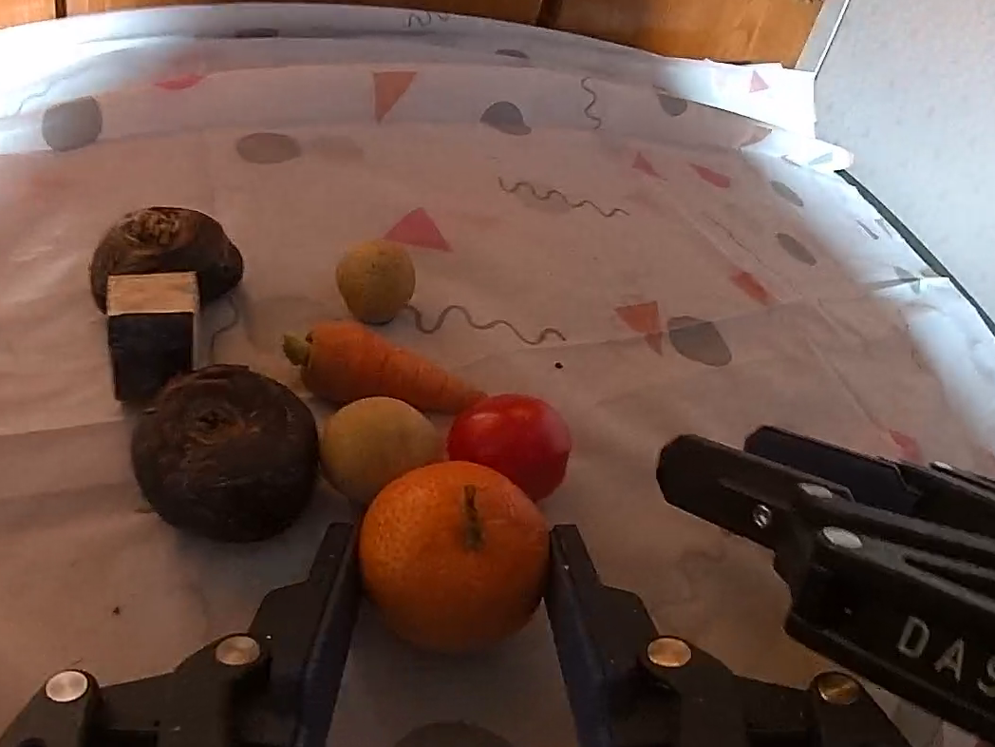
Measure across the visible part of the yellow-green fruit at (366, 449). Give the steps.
Real span ≈ 2.6 cm
Edge pixels: (325, 475), (422, 414)
Span in the image = sqrt((422 - 325)^2 + (475 - 414)^2) = 115 px
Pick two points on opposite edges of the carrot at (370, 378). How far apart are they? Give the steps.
Real span ≈ 4.6 cm
Edge pixels: (291, 335), (439, 415)
Span in the image = sqrt((439 - 291)^2 + (415 - 335)^2) = 168 px
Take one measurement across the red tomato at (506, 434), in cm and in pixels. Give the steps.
Real span ≈ 3.0 cm
Edge pixels: (462, 413), (567, 465)
Span in the image = sqrt((567 - 462)^2 + (465 - 413)^2) = 117 px
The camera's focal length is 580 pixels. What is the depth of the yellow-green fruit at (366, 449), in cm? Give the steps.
Distance = focal length * real span / span in the image = 580 * 2.6 / 115 = 13.1 cm
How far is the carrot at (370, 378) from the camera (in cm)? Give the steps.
Distance = focal length * real span / span in the image = 580 * 4.6 / 168 = 15.9 cm
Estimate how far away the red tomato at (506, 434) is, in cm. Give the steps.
Distance = focal length * real span / span in the image = 580 * 3.0 / 117 = 14.9 cm
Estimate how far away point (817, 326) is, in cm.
25.5
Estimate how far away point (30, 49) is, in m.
0.27
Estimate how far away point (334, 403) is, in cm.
15.9
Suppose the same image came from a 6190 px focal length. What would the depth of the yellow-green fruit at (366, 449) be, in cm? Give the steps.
Distance = focal length * real span / span in the image = 6190 * 2.6 / 115 = 139.9 cm
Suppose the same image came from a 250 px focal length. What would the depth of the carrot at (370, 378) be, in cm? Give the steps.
Distance = focal length * real span / span in the image = 250 * 4.6 / 168 = 6.8 cm
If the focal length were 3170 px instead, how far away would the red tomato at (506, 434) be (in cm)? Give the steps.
Distance = focal length * real span / span in the image = 3170 * 3.0 / 117 = 81.3 cm
